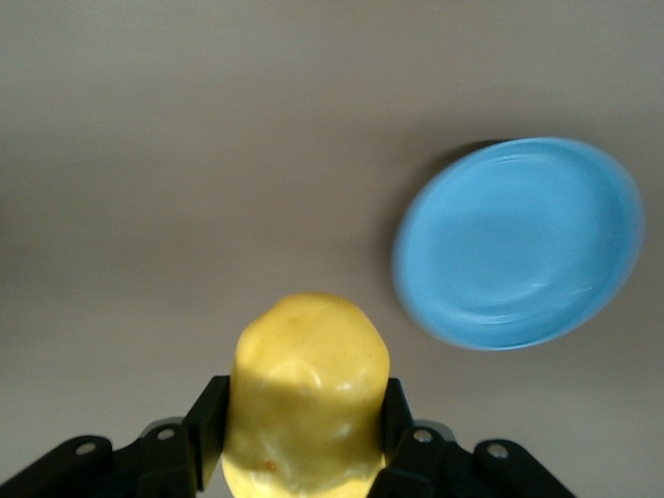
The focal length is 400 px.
Locate the blue plate with one point.
[520, 243]

From where this photo was taken, how far away is the point at [626, 118]? I need it in cm. No need to be exact. Say it as you would aloud.
thirty-one centimetres

Locate the tape with one point.
no tape visible

depth from camera for the potato seen at [308, 410]
I need it in cm. No need to be exact. Say it as you would aloud.
twelve centimetres

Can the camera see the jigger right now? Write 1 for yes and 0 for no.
0

How distant is the point at [565, 344] from the point at [223, 352]? I need it in cm. No need to be exact. Say it as you would aloud.
thirty-five centimetres

